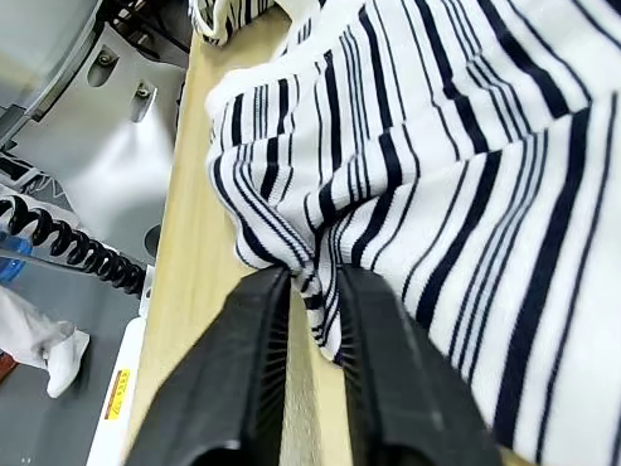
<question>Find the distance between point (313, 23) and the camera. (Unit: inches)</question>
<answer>7.1 inches</answer>
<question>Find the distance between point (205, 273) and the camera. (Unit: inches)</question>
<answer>5.4 inches</answer>
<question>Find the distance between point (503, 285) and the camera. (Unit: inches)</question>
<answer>2.9 inches</answer>
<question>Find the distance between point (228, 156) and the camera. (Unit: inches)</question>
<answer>5.5 inches</answer>
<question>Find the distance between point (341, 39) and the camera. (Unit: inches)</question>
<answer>6.1 inches</answer>
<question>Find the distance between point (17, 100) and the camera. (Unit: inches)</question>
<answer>7.9 inches</answer>
